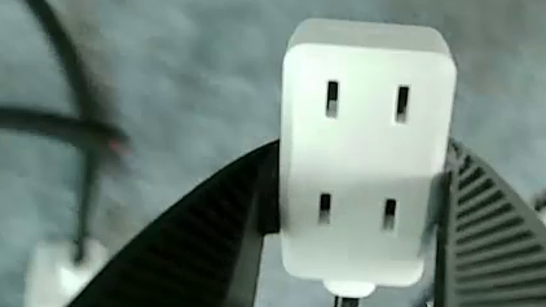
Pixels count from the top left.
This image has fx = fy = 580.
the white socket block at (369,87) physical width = 31mm
